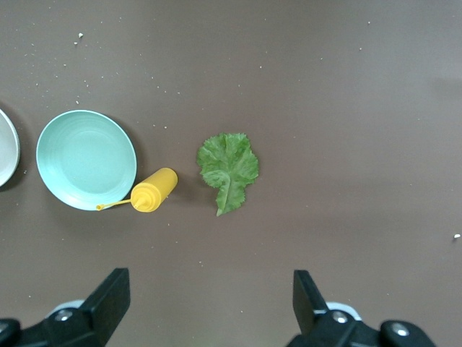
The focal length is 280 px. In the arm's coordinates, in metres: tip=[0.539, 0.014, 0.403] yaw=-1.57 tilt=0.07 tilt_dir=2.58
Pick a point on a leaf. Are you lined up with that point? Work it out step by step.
Leaf: pixel (227, 160)
Going straight down, the gripper lands at: (232, 170)
Offset right in the image ≈ -0.011 m
Offset up in the image ≈ 0.019 m
Image right, in the arm's axes = (cos(yaw), sin(yaw)) = (cos(-1.57), sin(-1.57)) = (0.001, -1.000)
Image up, in the arm's axes = (-sin(yaw), cos(yaw)) = (1.000, 0.001)
Move = offset right × image right + offset up × image up = -0.011 × (0.001, -1.000) + 0.019 × (1.000, 0.001) = (0.019, 0.011) m
Goal = tip + move = (0.539, 0.014) + (0.019, 0.011) = (0.558, 0.025) m
Length of the move = √(0.019² + 0.011²) = 0.022 m
Lined up (within 0.02 m)? 0.022 ≥ 0.02, so no
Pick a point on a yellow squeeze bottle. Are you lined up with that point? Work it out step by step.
Yellow squeeze bottle: pixel (148, 194)
Going straight down, the gripper lands at: (232, 170)
Offset right in the image ≈ -0.123 m
Offset up in the image ≈ -0.013 m
Image right, in the arm's axes = (cos(yaw), sin(yaw)) = (cos(-1.57), sin(-1.57)) = (0.001, -1.000)
Image up, in the arm's axes = (-sin(yaw), cos(yaw)) = (1.000, 0.001)
Move = offset right × image right + offset up × image up = -0.123 × (0.001, -1.000) + (-0.013) × (1.000, 0.001) = (-0.013, 0.123) m
Goal = tip + move = (0.539, 0.014) + (-0.013, 0.123) = (0.526, 0.137) m
Length of the move = √((-0.013)² + 0.123²) = 0.124 m
Lined up (within 0.02 m)? 0.124 ≥ 0.02, so no
